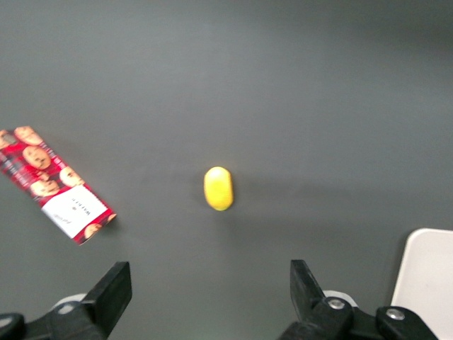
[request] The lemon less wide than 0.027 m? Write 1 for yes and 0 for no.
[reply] 0
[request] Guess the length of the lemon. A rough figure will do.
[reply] ~0.09 m
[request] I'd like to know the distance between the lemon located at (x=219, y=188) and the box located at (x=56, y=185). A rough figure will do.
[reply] ~0.30 m
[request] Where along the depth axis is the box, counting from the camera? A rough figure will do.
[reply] ~0.50 m
